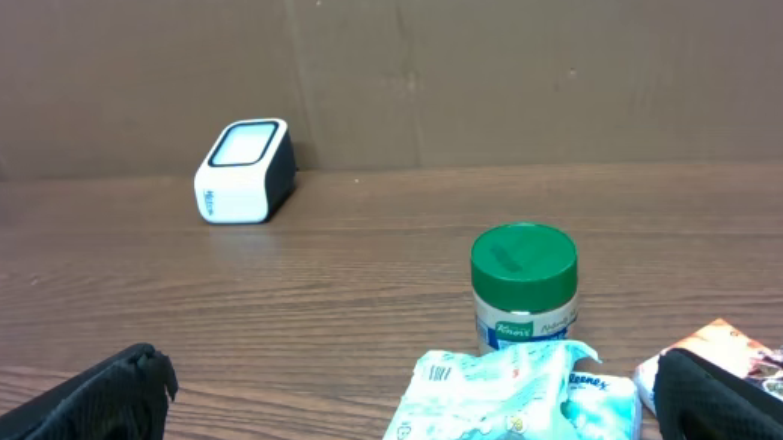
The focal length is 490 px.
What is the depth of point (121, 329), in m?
0.417
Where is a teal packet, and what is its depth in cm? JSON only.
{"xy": [601, 410], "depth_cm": 25.6}
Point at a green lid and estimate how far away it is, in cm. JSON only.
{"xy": [524, 253], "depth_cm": 29.8}
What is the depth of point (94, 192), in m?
0.727
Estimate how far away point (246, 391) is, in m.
0.336
